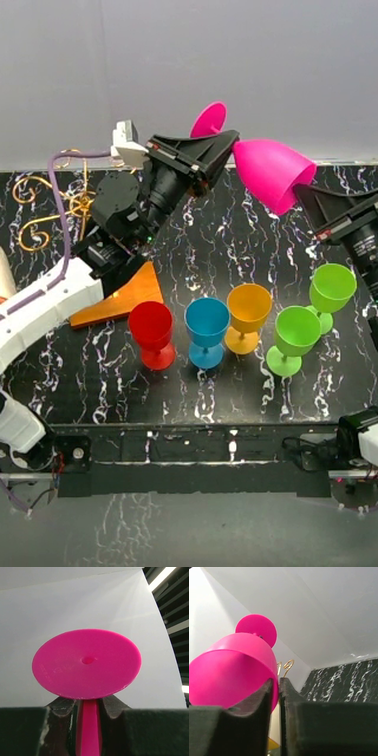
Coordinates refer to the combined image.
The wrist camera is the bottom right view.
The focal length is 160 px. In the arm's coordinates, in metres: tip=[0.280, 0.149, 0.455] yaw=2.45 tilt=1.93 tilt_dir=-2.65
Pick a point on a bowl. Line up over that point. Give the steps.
Bowl: pixel (225, 673)
Going straight down, the gripper lands at: (276, 680)
Gap right in the image: about -0.042 m
Gap up in the image: about 0.025 m
Image right, in the arm's axes = (cos(yaw), sin(yaw)) = (cos(2.45), sin(2.45)) = (-0.770, 0.638)
Image up, in the arm's axes = (-sin(yaw), cos(yaw)) = (-0.638, -0.770)
Move = gap right * image right + gap up * image up = -0.042 * (-0.770, 0.638) + 0.025 * (-0.638, -0.770) = (0.016, -0.046) m
New position = tip + move = (0.280, 0.149) + (0.016, -0.046) = (0.296, 0.103) m
Length of the move = sqrt(0.016^2 + (-0.046)^2) = 0.049 m
Lined up to begin with (within 0.02 m)? 0.049 >= 0.02, so no
